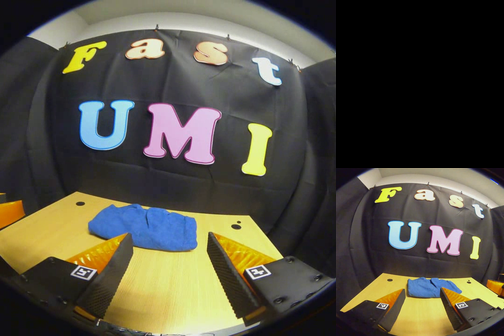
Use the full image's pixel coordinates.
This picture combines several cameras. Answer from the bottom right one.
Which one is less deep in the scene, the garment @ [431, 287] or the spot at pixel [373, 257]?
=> the garment @ [431, 287]
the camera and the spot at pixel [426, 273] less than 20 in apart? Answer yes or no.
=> no
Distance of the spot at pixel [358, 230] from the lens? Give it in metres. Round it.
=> 0.67 m
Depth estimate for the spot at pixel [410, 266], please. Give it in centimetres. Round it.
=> 80 cm
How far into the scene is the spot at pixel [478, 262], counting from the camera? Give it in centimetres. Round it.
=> 76 cm
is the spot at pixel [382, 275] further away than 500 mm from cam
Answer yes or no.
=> yes
